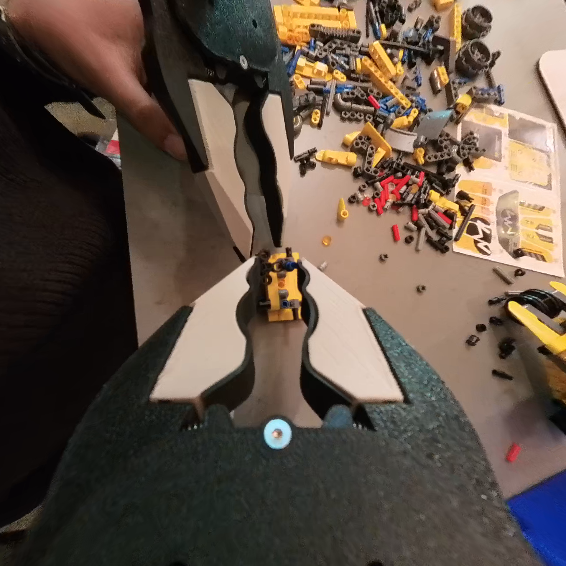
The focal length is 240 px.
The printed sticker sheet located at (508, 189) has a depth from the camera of 25.7 cm.
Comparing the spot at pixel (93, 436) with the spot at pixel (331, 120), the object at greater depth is the spot at pixel (331, 120).
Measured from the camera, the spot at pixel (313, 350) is 7.7 cm away.
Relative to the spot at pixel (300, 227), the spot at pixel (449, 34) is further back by 6.6 cm.
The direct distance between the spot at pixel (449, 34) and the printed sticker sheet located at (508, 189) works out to 20.2 cm.
